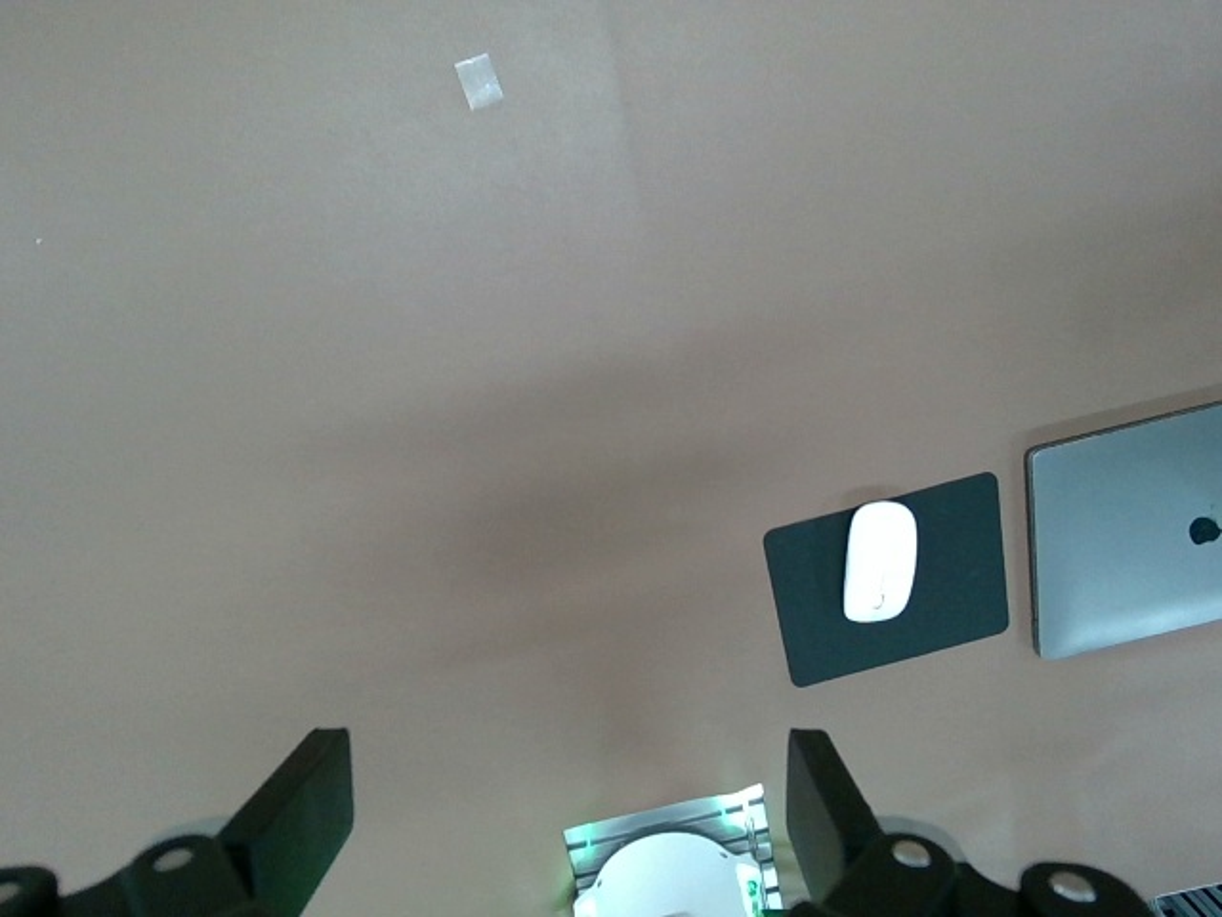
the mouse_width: 0.058m.
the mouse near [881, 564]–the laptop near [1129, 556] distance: 0.234m.
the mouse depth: 0.622m.
